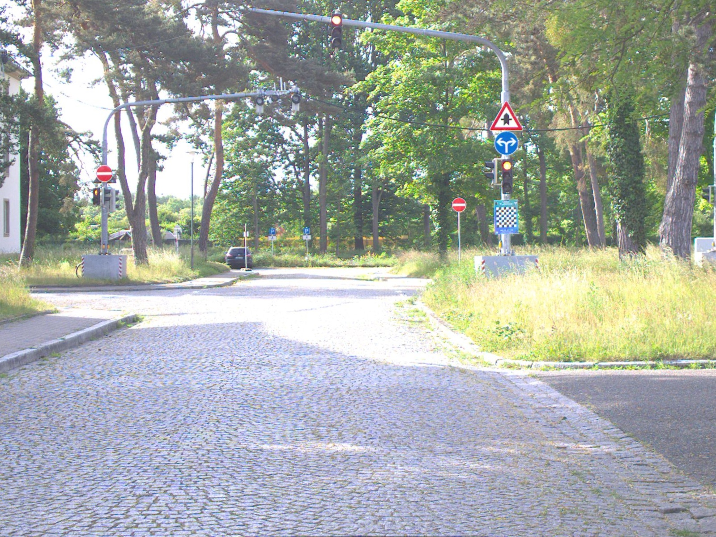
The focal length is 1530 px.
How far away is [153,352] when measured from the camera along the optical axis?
21127mm

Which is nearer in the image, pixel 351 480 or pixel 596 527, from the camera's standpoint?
pixel 596 527

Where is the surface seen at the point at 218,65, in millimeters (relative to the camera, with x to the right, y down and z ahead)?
(-5385, -7799, 59305)

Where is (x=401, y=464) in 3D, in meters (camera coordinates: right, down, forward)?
(0.30, 1.33, 10.50)

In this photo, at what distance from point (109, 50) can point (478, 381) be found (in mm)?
40712

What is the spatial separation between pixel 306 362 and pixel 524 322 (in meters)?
4.04

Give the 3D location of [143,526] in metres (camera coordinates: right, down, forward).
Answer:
(-1.14, 1.37, 8.20)

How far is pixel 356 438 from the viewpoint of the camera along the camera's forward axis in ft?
38.5

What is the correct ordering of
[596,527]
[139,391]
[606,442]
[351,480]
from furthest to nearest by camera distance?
1. [139,391]
2. [606,442]
3. [351,480]
4. [596,527]

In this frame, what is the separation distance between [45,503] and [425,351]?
13.1m

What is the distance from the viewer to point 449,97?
6874cm

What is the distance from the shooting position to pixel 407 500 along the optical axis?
29.8 feet

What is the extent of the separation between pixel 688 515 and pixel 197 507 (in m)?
2.80

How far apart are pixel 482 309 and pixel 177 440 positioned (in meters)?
16.7

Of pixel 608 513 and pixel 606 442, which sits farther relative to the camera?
pixel 606 442

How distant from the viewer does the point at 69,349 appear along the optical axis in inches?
882

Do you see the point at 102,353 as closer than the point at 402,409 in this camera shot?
No

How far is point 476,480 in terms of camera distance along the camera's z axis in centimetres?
988

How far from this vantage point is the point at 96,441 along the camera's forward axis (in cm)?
1158

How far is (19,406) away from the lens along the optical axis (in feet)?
47.0

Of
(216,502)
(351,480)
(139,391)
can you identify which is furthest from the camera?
(139,391)

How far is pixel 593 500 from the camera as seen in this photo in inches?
362

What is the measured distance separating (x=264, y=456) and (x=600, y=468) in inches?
93.4
